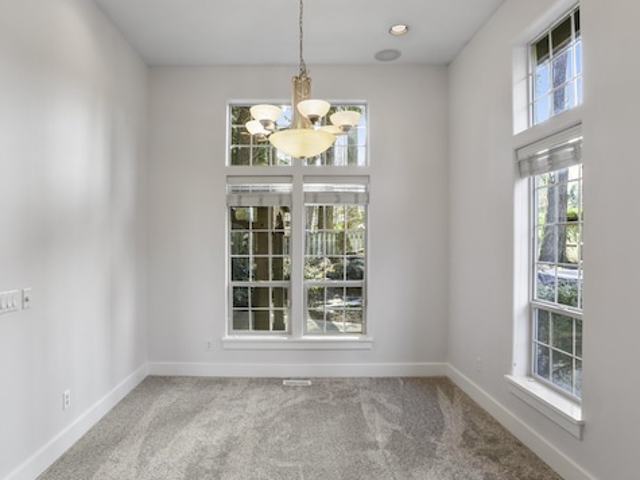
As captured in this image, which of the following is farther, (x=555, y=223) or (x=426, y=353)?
(x=426, y=353)

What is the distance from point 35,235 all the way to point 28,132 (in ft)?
1.97

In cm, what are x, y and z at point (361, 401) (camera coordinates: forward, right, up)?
(364, 36, -141)

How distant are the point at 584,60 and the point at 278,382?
137 inches

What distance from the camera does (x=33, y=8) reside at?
234cm

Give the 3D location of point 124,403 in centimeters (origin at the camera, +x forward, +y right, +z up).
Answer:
(342, -168, -140)

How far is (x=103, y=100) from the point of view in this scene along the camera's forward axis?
126 inches

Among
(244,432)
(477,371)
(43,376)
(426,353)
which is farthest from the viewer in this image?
(426,353)

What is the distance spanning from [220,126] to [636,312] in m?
3.68

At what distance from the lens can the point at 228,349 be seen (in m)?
4.22

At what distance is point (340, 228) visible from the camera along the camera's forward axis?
4.41 metres

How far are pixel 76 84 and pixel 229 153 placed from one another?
5.63 feet

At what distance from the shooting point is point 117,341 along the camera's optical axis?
11.5 feet

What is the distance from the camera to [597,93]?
230 cm

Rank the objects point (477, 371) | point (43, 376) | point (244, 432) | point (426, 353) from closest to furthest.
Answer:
point (43, 376) < point (244, 432) < point (477, 371) < point (426, 353)

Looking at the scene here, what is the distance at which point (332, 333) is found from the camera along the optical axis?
14.5ft

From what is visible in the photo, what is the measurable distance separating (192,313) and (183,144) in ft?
5.75

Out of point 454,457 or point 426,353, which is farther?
point 426,353

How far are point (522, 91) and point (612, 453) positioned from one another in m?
2.37

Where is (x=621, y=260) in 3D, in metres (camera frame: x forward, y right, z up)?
(2.13, 1.48, -0.10)

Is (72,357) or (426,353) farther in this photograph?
(426,353)

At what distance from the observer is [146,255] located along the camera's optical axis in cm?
412

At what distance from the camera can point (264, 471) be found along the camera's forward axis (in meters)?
2.48
